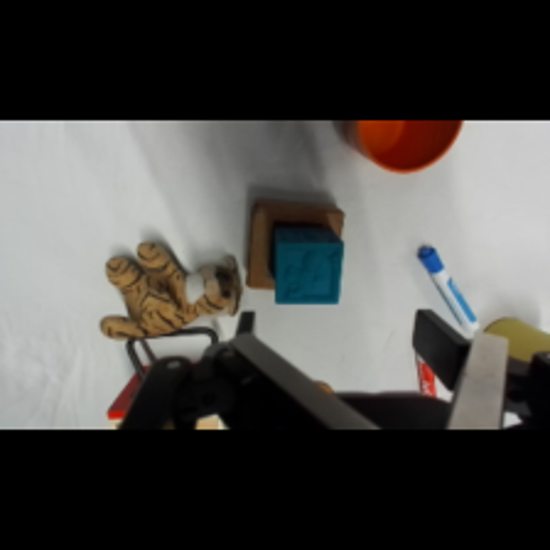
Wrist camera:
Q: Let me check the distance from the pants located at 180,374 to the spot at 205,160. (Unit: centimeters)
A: I can't find the pants in this picture.
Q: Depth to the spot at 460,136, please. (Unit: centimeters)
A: 29.4 cm.
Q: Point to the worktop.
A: 74,209
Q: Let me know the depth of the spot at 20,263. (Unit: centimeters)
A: 33.1 cm.
